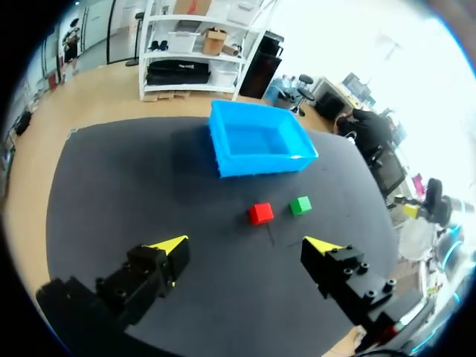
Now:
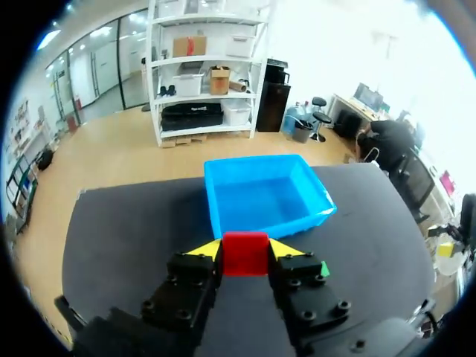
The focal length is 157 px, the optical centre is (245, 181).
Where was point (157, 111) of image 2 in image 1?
[144, 65]
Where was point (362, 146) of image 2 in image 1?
[340, 129]
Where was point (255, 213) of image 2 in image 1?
[249, 150]
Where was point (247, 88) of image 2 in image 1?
[238, 54]
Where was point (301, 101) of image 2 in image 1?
[288, 75]
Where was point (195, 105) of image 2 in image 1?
[183, 62]
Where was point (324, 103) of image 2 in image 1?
[311, 82]
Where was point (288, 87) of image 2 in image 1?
[279, 60]
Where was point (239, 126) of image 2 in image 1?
[223, 87]
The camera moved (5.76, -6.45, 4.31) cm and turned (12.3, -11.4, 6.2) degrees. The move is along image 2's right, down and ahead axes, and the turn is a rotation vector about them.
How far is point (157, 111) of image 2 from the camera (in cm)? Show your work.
Match in image 1: (144, 65)
Lens distortion: too large to triangulate
Depth ≈ 136.5 cm
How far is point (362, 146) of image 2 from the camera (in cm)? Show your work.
Match in image 1: (340, 129)
Lens distortion: too large to triangulate
Depth ≈ 145.5 cm
